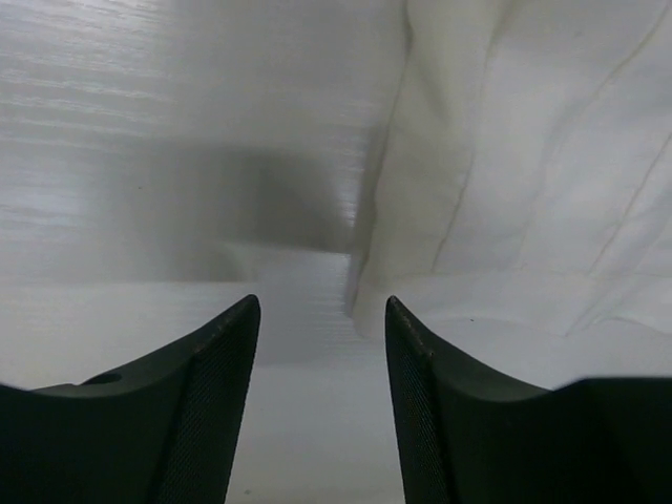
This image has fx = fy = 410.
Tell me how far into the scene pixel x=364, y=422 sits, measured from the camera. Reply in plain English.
Roughly 221 mm from the viewpoint.
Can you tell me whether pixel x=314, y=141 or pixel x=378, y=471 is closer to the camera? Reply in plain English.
The closer one is pixel x=314, y=141.
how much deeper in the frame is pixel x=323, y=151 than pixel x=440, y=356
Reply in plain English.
My estimate is 52 mm.
